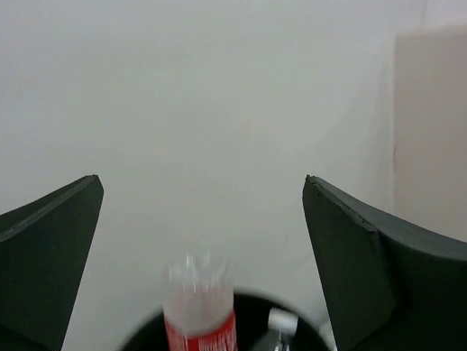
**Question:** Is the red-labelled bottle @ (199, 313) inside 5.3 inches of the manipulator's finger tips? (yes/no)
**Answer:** No.

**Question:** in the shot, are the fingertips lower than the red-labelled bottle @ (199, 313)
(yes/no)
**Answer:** No.

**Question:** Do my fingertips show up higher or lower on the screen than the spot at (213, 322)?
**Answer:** Higher.

